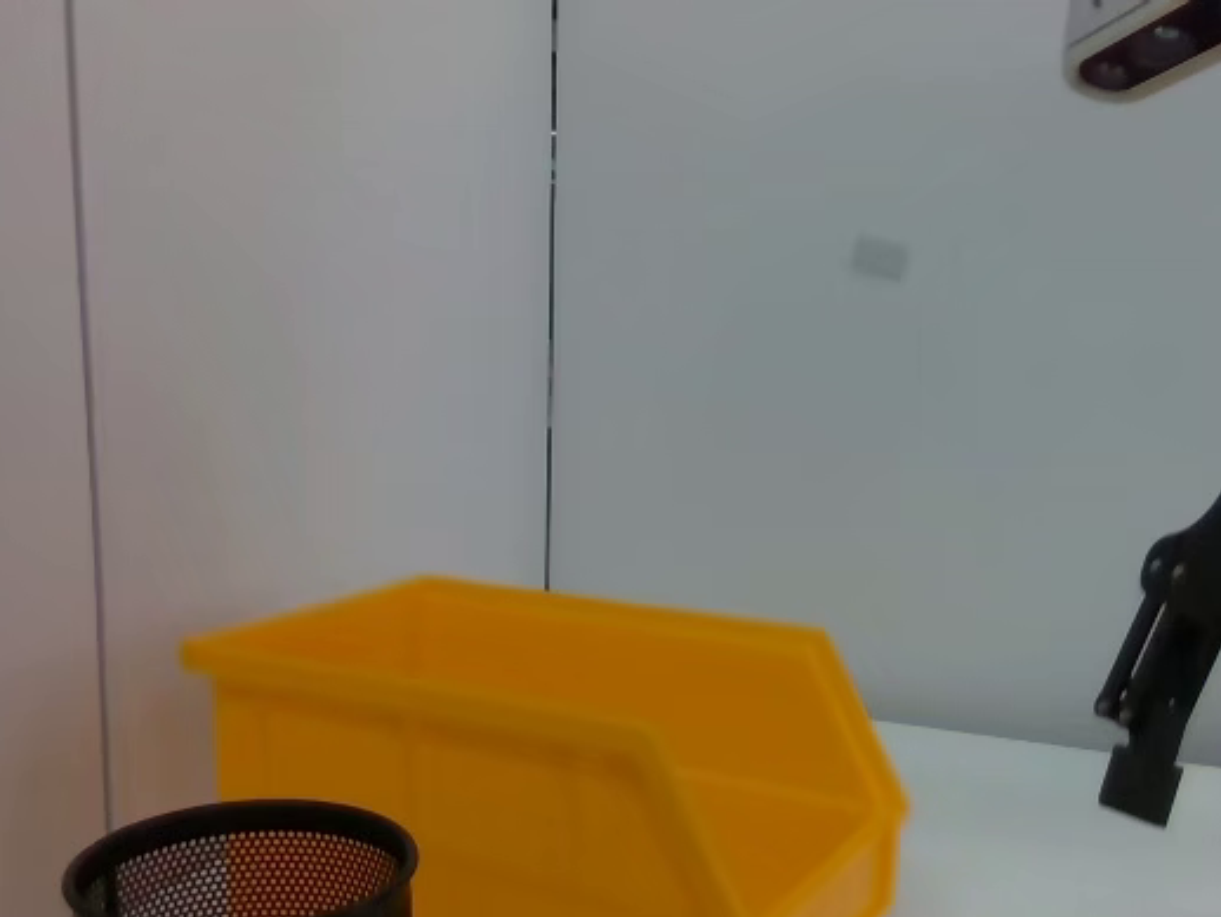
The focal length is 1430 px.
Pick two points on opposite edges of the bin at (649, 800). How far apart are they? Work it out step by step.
Physical span ≈ 23.6 cm
Opposite edges: (221, 784), (893, 876)
Span in pixels = √((893 - 221)² + (876 - 784)²) = 678 px
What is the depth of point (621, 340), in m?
0.879
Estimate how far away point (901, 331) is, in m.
0.818
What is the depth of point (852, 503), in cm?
84.3
